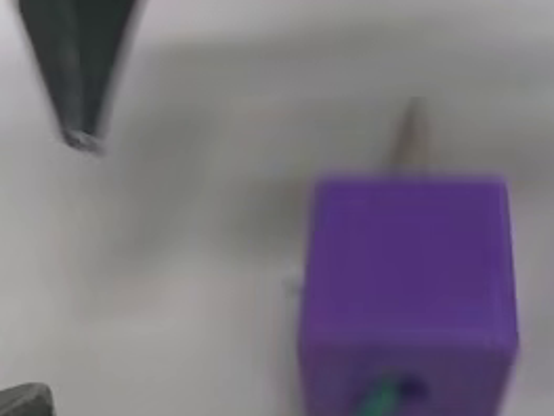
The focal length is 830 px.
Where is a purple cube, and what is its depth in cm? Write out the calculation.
Location: (408, 278)
Edges: (303, 304), (515, 304)
Size in the image = 515 - 303 = 212 px
Real size: about 2.7 cm
Depth = focal length * real size / size in the image = 830 * 2.7 / 212 = 10.6 cm
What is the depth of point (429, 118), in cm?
16.1
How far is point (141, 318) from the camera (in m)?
0.143
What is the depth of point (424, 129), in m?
0.159
